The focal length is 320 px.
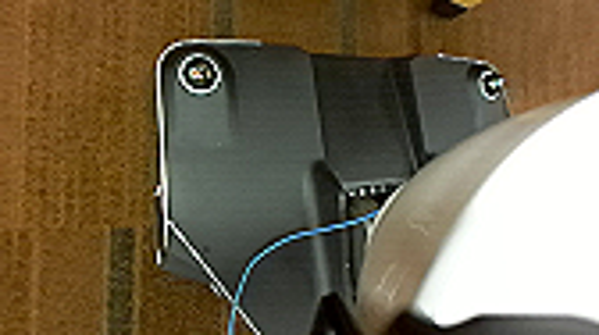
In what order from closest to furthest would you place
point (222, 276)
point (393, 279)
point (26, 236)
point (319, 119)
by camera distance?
point (393, 279)
point (222, 276)
point (319, 119)
point (26, 236)

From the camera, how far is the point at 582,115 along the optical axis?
0.403 feet

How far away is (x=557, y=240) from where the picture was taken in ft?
0.405

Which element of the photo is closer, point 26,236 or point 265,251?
point 265,251

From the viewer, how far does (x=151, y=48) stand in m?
0.688

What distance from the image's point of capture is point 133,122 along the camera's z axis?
26.34 inches

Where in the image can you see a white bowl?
(500, 215)

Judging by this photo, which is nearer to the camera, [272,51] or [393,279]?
[393,279]

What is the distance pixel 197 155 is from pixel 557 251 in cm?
39.6

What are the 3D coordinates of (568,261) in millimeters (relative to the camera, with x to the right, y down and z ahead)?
(105, 37, 126)

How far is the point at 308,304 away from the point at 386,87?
0.386 meters

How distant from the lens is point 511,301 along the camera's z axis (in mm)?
124

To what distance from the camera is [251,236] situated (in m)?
0.431

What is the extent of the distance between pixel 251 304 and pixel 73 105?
0.534 metres

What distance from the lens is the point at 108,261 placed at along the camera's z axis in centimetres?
64.5

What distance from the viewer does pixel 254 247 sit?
427 millimetres

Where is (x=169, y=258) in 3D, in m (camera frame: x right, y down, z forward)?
(-0.159, 0.111, 0.396)

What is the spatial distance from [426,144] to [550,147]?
0.451 m
